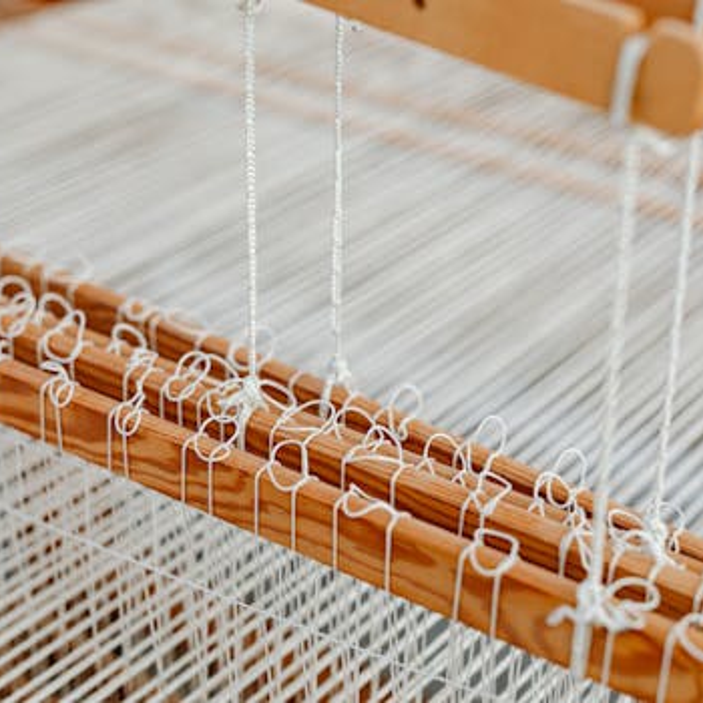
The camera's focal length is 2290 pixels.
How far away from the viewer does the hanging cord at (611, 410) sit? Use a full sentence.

The hanging cord at (611, 410) is at a depth of 68.3 centimeters.

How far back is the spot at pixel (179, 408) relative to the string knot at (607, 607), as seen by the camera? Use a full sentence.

Depth-wise, the spot at pixel (179, 408) exceeds the string knot at (607, 607) by 11.6 centimeters.

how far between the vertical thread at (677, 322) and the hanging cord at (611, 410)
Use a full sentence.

The distance of the vertical thread at (677, 322) from the hanging cord at (611, 410) is about 4.0 centimeters.

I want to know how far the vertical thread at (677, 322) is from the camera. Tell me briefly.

The depth of the vertical thread at (677, 322) is 70.2 centimeters.

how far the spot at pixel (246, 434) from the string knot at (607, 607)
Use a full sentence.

The vector from the spot at pixel (246, 434) to the string knot at (607, 607) has a length of 16.0 centimeters.

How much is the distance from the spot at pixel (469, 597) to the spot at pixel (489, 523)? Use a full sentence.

Going straight from the spot at pixel (469, 597) to the spot at pixel (489, 523) covers 3.1 centimeters.

